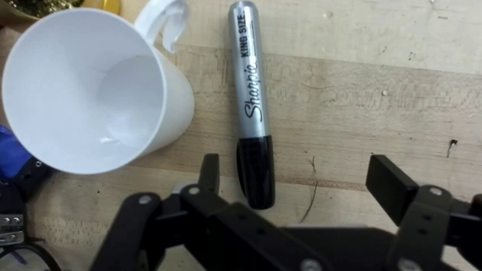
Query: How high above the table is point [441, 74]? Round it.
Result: about 0 cm
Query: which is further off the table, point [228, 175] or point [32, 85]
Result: point [32, 85]
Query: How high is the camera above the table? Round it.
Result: about 20 cm
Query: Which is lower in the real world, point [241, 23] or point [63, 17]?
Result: point [241, 23]
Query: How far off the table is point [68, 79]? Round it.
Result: about 5 cm
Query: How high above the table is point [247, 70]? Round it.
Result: about 2 cm
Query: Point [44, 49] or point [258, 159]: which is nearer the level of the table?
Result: point [258, 159]
